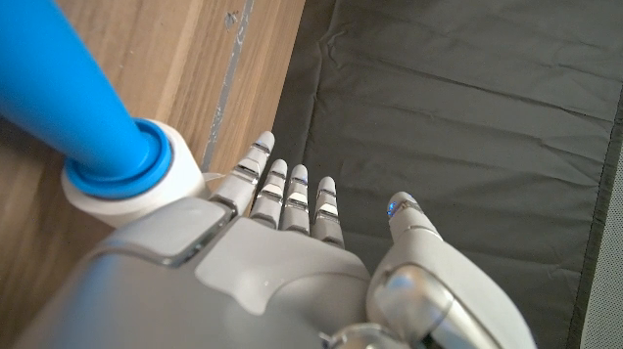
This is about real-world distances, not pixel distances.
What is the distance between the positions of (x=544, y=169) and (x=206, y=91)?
0.74m

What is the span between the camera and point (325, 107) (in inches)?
20.15

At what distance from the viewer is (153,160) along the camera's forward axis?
0.10 metres

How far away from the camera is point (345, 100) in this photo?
0.51m

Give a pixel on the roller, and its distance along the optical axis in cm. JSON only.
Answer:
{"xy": [92, 125], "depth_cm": 7.6}

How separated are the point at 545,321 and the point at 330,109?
71.9 cm

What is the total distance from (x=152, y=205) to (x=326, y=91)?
1.531ft

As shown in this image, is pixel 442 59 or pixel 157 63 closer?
pixel 157 63

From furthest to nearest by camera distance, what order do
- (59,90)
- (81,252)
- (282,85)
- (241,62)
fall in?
(282,85), (241,62), (81,252), (59,90)

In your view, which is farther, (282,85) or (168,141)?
(282,85)

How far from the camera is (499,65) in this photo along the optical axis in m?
0.53

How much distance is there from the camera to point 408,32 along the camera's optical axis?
524mm

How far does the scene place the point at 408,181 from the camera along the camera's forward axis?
1.682ft

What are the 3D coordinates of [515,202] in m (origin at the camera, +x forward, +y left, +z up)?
(0.520, -0.501, -0.065)

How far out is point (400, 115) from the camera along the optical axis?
517 millimetres

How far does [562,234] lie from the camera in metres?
0.52

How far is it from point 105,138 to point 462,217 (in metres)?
0.63

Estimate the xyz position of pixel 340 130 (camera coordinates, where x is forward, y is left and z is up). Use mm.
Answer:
(511, -68, 95)
